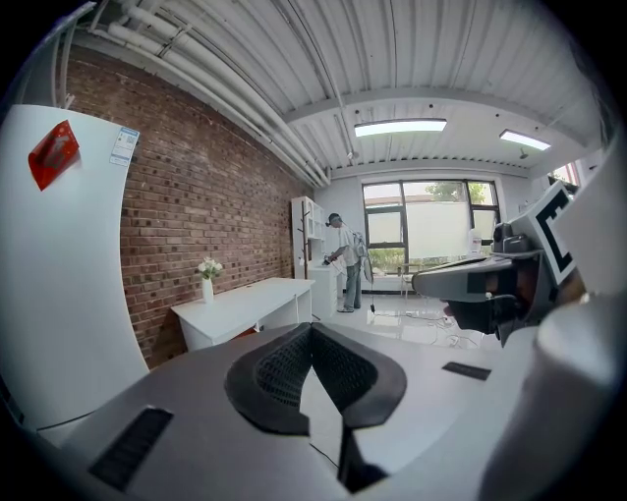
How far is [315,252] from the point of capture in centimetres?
274.5

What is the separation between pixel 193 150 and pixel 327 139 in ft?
6.604

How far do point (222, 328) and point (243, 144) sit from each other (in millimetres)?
1755

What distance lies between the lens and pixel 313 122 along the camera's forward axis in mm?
1693

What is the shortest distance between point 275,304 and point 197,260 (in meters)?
0.689

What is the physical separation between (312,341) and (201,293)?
1263 millimetres

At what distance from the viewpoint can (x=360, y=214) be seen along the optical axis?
3.134 meters

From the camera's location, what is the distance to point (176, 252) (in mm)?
809

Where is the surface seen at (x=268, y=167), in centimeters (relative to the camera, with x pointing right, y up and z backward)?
(-59.6, 111.9, -180.2)

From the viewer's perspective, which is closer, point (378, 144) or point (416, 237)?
point (378, 144)

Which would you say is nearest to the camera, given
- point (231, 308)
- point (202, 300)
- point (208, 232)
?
point (231, 308)

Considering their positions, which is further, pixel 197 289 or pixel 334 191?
pixel 334 191

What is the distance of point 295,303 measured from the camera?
1301 millimetres

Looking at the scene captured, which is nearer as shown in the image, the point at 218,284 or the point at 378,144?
the point at 218,284

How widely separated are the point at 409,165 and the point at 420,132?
0.956 meters

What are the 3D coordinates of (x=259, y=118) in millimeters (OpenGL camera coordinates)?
(-547, 1375, -1190)

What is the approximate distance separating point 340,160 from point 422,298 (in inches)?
127.56

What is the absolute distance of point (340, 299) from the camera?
281.2 cm

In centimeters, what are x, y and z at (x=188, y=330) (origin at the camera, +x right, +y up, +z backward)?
(-72.6, -46.7, -64.5)

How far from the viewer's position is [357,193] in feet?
10.258

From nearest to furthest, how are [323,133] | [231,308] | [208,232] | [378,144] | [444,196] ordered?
[231,308], [208,232], [323,133], [378,144], [444,196]

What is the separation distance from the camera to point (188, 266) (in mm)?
887

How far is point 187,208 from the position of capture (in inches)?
34.50
